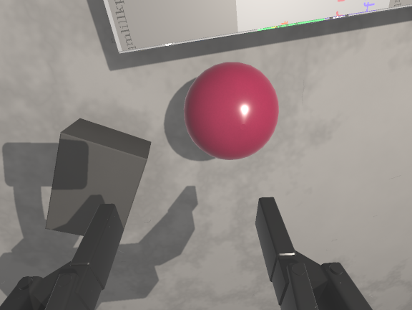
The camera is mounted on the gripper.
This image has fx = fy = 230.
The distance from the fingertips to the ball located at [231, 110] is 6.4cm.
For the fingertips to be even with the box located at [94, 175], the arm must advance 4.4cm.
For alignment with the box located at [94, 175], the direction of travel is left.
